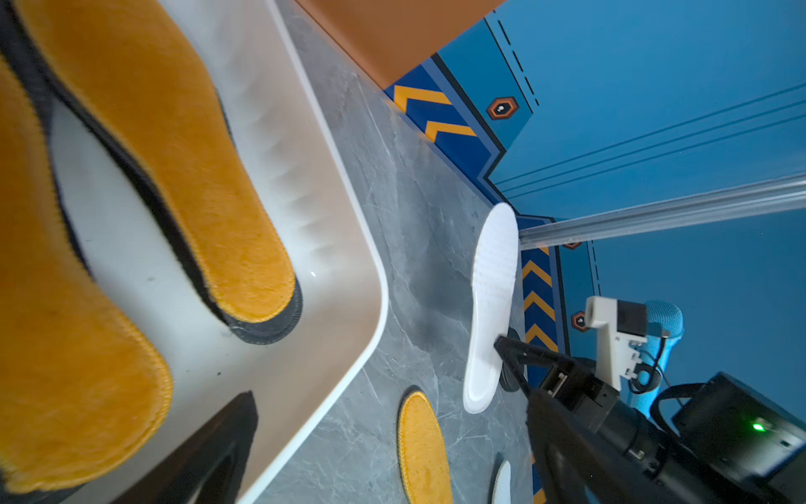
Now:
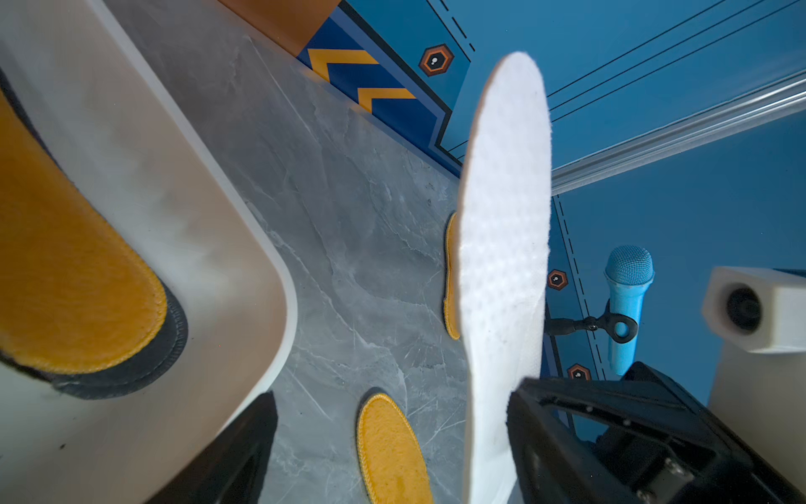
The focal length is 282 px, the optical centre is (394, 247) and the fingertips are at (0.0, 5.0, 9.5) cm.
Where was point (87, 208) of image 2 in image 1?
[259, 204]
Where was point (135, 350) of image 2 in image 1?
[276, 312]
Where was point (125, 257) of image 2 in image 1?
[276, 243]
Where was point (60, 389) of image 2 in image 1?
[233, 331]
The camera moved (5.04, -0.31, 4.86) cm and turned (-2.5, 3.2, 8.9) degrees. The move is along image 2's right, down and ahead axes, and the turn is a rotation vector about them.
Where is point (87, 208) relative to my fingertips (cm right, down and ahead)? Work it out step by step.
Match in image 1: (259, 204)
Lens distortion: small
Corrected for the turn = (259, 204) rotated by (2.5, -3.2, -8.9) degrees = (232, 213)
Parallax in x = 232 - 87 = 145 px
Pixels from centre = 232 - 394 = -162 px
Depth = (focal length * move right - pixels from centre * move ahead) / parallax = (282 * 5.04 - (-162) * 4.86) / 145 = (1421.28 - (-787.32)) / 145 = 2208.6 / 145 = 15.2 cm
Right of the camera = (x - centre x) * depth / focal length = (87 - 394) * 15.2 / 282 = -16.5 cm
Down from the camera = (y - centre y) * depth / focal length = (208 - 247) * 15.2 / 282 = -2.1 cm
Offset = (right, down, depth) - fingertips = (-16.5, -2.1, 15.2) - (0.0, 5.0, 9.5) = (-16.5, -7.1, 5.7) cm
Is that point where the fingertips would close? no
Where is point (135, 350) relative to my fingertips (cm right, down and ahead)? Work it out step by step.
Match in image 1: (276, 312)
Lens distortion: small
Corrected for the turn = (276, 312) rotated by (2.5, -3.2, -8.9) degrees = (269, 319)
Parallax in x = 269 - 135 = 134 px
Pixels from centre = 269 - 394 = -125 px
Depth = (focal length * move right - pixels from centre * move ahead) / parallax = (282 * 5.04 - (-125) * 4.86) / 134 = (1421.28 - (-607.5)) / 134 = 2028.78 / 134 = 15.1 cm
Right of the camera ≈ -13.9 cm
Down from the camera ≈ 5.2 cm
Offset = (right, down, depth) - fingertips = (-13.9, 5.2, 15.1) - (0.0, 5.0, 9.5) = (-13.9, 0.2, 5.6) cm
Is that point where the fingertips would close? no
